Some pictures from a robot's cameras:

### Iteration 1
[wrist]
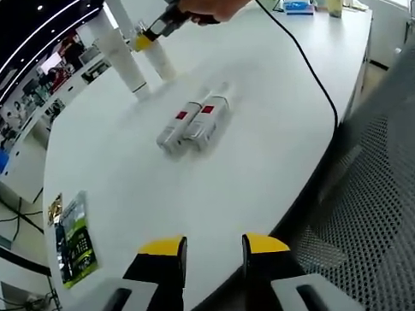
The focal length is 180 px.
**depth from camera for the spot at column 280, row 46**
I'd estimate 14.7 in.

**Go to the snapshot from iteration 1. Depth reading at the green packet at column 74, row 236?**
Approximately 8.6 in.


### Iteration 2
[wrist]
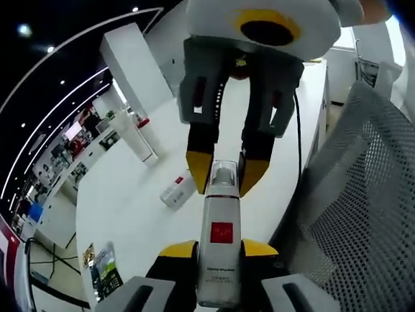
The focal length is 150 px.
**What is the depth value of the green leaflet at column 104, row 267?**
The depth is 8.2 in.


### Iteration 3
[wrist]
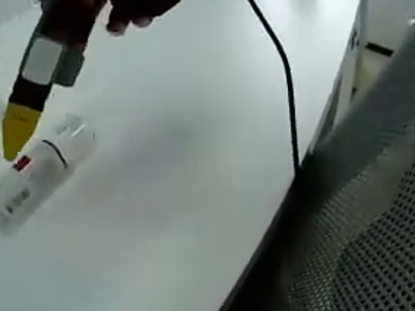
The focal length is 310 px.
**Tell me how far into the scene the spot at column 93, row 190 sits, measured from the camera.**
I'd say 9.2 in.

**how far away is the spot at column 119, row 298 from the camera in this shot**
6.5 in.


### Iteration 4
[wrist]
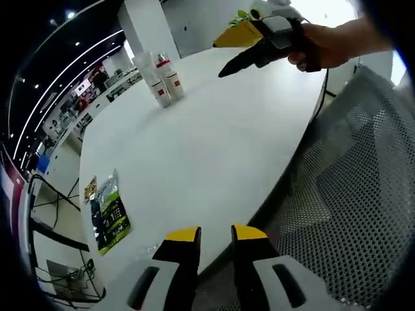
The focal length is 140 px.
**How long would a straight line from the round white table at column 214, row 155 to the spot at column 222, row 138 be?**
Best guess: 1.5 in.

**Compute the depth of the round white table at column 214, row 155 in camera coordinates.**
It's roughly 8.2 in from the lens.


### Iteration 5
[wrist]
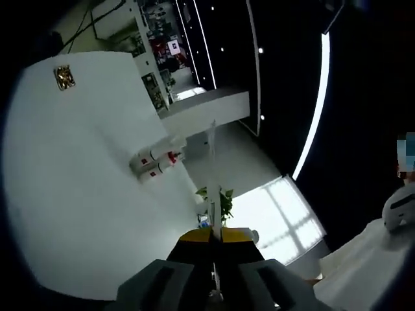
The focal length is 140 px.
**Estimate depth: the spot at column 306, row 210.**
Roughly 89.2 in from the viewpoint.

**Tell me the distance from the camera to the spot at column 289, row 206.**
It's roughly 95.1 in from the lens.

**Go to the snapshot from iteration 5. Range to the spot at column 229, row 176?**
It's 119.1 in away.

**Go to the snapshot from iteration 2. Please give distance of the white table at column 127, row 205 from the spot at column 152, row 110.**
approx 107.5 in

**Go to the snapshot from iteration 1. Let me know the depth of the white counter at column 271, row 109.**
It's roughly 9.7 in from the lens.

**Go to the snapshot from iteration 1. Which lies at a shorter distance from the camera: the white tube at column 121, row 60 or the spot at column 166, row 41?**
The white tube at column 121, row 60 is closest.

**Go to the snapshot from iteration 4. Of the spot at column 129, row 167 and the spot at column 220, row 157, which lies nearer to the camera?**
The spot at column 220, row 157 is nearer.

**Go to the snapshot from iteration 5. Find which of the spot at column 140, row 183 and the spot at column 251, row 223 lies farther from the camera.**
That's the spot at column 251, row 223.

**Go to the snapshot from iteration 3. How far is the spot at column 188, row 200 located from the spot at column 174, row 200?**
About 0.4 in apart.

